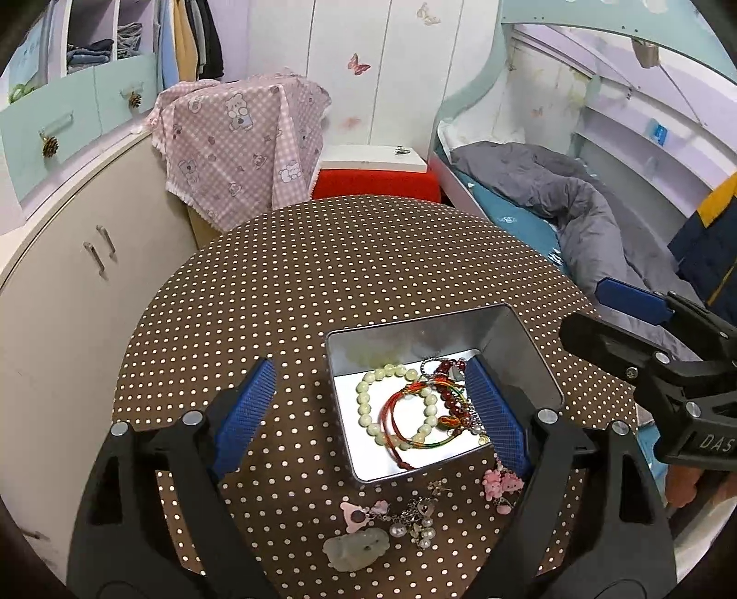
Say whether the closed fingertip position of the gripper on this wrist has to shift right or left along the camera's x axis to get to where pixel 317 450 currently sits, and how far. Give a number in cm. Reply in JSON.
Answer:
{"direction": "left", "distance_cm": 3.7}

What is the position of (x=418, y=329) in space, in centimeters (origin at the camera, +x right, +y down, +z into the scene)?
(3.2, 3.0, 19.0)

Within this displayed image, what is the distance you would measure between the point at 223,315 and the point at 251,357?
0.057 m

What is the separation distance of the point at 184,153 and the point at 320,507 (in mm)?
1042

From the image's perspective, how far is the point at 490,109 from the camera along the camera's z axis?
138.8 centimetres

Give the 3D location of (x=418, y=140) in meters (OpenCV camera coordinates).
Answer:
(0.286, -0.863, 1.530)

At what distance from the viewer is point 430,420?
19.1cm

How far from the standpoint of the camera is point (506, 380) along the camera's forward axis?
0.205 meters

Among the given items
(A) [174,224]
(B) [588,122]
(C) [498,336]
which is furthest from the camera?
(B) [588,122]

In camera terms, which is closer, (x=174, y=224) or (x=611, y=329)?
(x=611, y=329)

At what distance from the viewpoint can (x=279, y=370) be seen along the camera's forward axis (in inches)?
8.47

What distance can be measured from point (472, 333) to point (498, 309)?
3.0 centimetres

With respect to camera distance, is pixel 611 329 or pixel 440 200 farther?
pixel 440 200

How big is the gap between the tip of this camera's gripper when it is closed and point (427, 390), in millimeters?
99

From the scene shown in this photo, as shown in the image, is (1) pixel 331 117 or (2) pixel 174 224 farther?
(1) pixel 331 117

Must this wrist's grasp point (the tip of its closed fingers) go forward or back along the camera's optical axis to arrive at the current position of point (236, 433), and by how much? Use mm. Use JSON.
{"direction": "back", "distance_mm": 57}

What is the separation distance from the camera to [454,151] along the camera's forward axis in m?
1.283

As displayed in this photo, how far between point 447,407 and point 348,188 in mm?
1291

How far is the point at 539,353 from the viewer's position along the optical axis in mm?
170

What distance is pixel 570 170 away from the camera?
118.0 cm

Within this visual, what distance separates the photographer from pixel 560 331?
100mm

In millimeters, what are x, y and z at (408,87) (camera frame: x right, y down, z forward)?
(212, -1092, 1291)

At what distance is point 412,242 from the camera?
0.350 m

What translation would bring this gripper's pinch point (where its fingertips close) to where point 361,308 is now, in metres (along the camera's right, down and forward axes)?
(-0.008, -0.013, 0.140)

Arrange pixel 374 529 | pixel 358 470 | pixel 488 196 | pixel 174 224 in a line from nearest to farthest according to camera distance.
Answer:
pixel 374 529
pixel 358 470
pixel 174 224
pixel 488 196

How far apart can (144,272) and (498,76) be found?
1.939 meters

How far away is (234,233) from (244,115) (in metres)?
0.640
